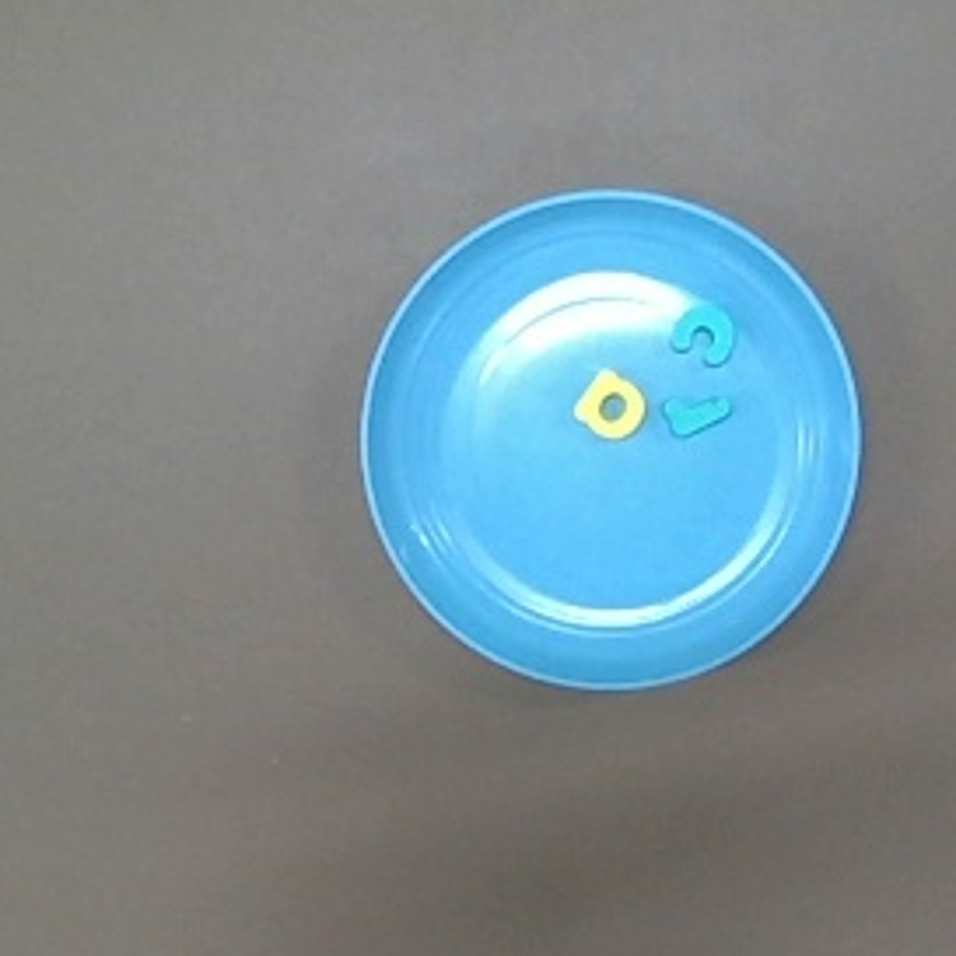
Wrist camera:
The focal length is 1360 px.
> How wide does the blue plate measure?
19.8 centimetres.
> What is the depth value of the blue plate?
56.0 centimetres.
